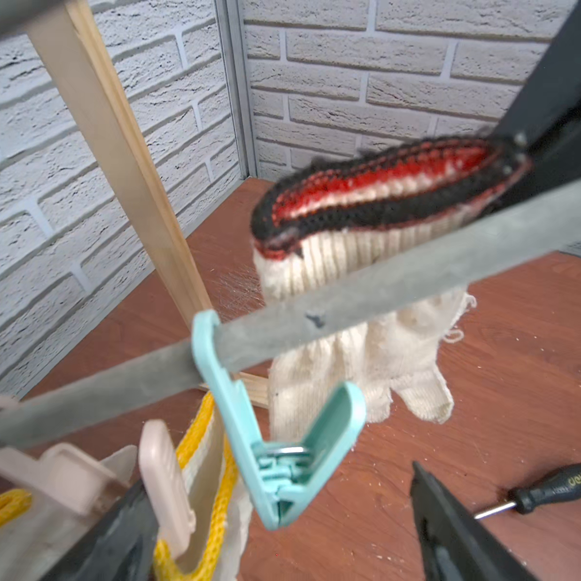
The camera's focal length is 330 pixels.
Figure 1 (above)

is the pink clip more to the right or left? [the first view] left
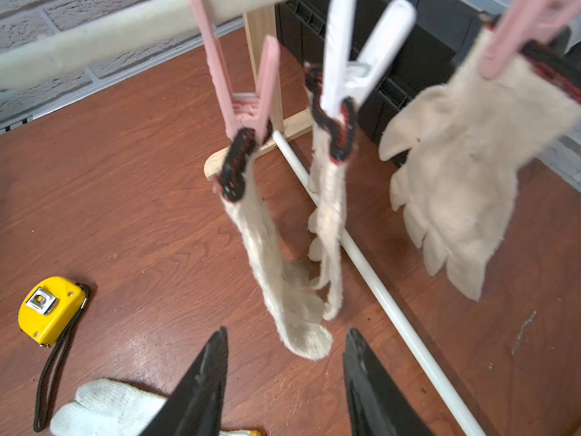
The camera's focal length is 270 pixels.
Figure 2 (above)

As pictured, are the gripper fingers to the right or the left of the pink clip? left
